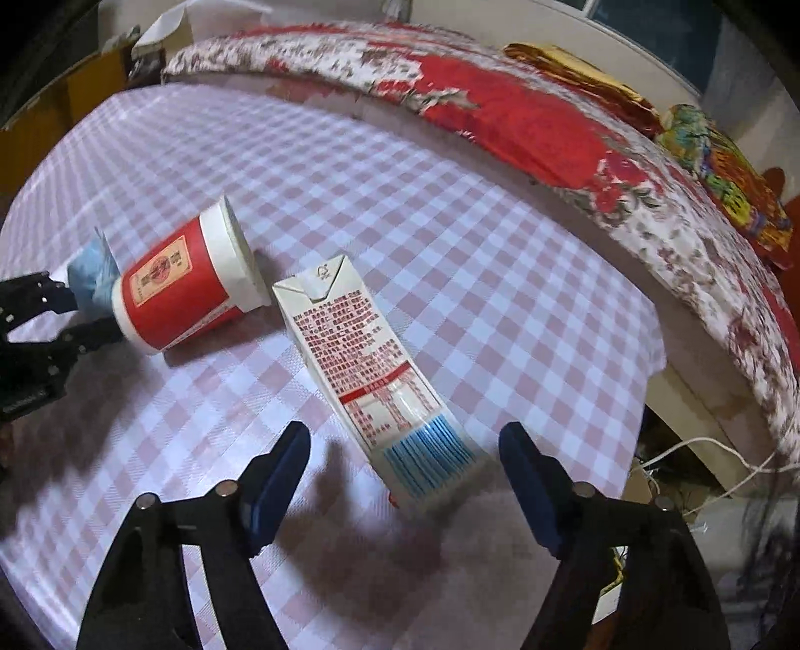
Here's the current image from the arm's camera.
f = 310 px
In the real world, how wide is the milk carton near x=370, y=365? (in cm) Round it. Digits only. 3
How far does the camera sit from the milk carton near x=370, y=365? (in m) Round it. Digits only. 0.11
